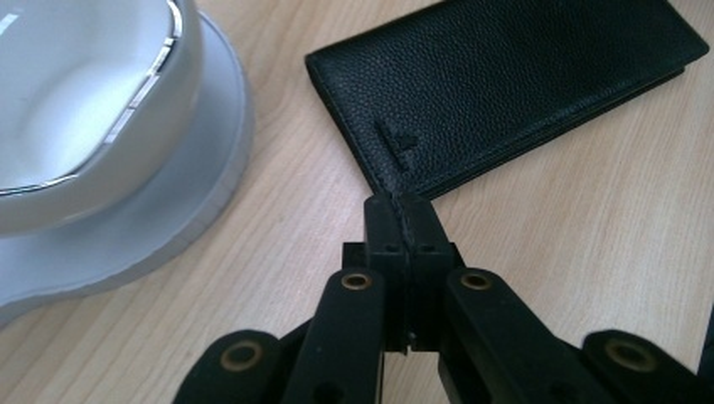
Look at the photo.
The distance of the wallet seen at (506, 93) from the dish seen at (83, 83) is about 20.5 centimeters.
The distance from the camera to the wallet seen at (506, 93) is 17.8 centimeters.
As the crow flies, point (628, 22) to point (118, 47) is 26.3 centimeters.
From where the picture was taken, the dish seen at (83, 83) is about 17.5 centimeters away.
